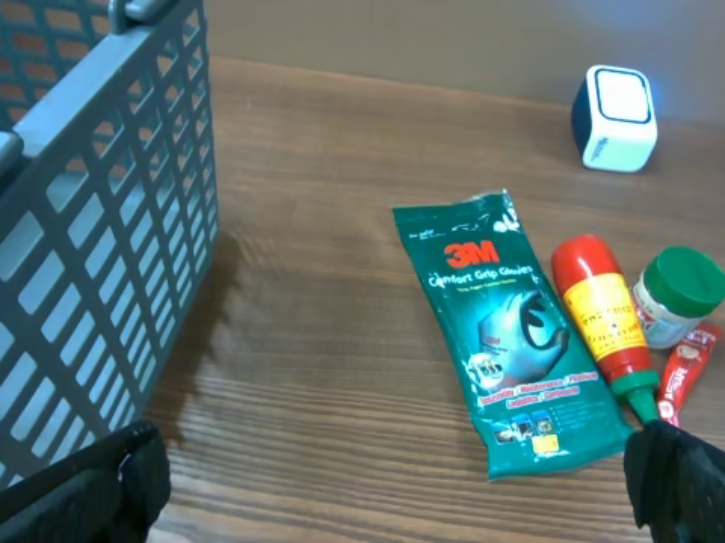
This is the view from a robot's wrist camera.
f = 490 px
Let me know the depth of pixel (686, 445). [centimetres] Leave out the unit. 7.6
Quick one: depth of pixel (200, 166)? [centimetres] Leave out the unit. 37.0
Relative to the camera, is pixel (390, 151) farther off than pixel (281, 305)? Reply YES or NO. YES
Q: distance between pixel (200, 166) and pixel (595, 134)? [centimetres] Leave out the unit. 47.6
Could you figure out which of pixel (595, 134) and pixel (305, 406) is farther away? pixel (595, 134)
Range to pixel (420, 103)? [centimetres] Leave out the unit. 69.0
